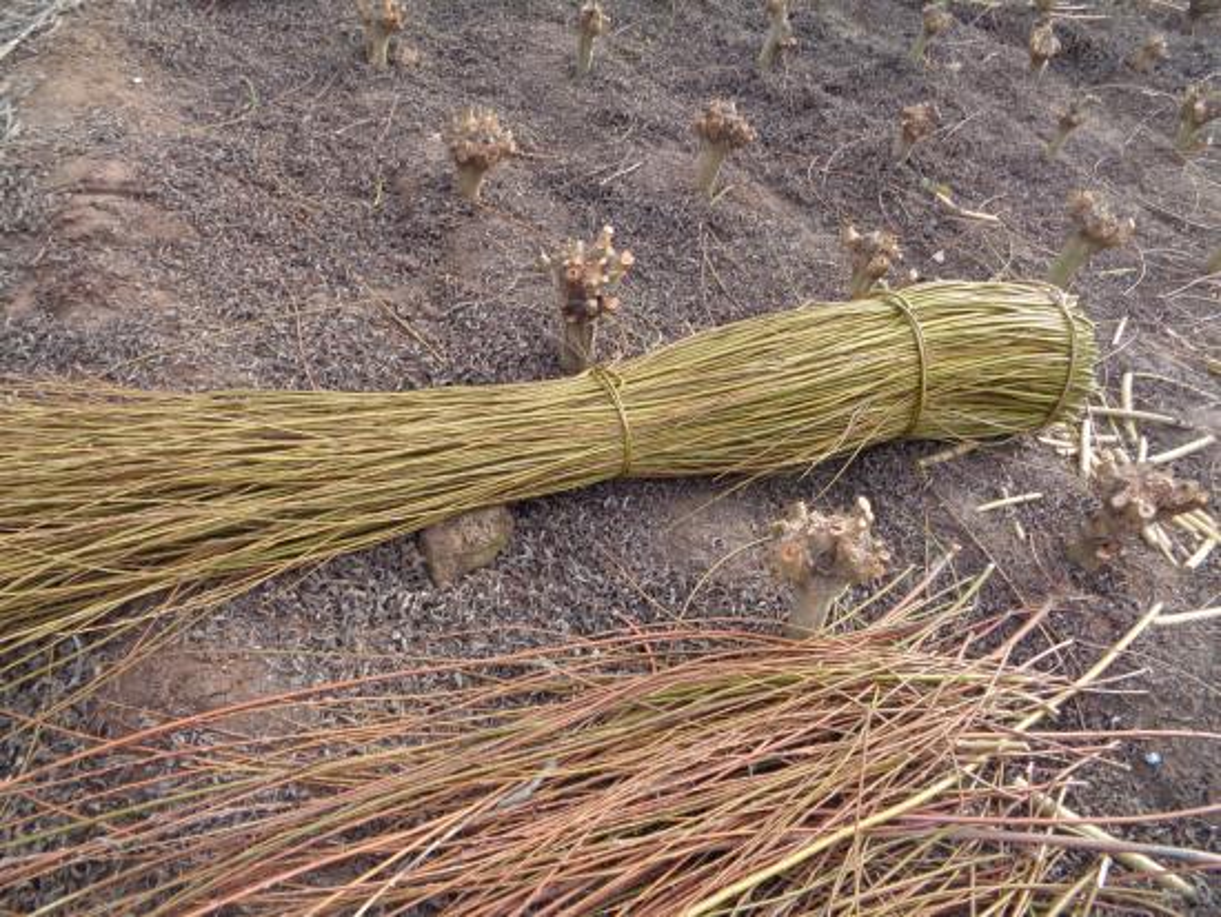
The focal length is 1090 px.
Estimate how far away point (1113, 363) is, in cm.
257.1
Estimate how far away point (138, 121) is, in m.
2.585
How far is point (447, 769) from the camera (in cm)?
155.3
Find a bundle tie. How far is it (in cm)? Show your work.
Location: (920, 354)
Edges: (902, 294), (913, 434)
Apparent span = sqrt((913 - 902)**2 + (434 - 294)**2) = 140 px
True span ~ 27.0 cm
Depth = focal length * true span / apparent span = 1090 * 27.0 / 140 = 210.2 cm
